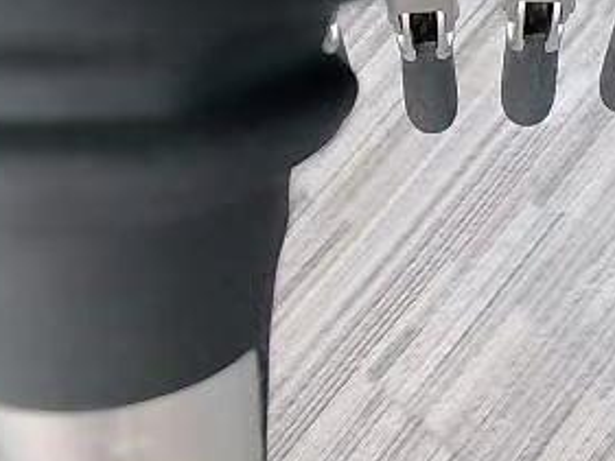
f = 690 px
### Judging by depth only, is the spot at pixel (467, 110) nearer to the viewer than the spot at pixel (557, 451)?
No.

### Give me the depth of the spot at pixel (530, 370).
57 cm.

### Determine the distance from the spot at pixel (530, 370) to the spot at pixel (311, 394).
20 cm.

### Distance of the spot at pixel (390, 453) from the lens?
58 cm.

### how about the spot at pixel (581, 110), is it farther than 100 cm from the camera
No.

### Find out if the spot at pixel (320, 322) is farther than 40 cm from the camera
Yes.

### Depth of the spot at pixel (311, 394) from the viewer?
62 cm.

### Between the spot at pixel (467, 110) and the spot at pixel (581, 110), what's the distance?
11 cm.

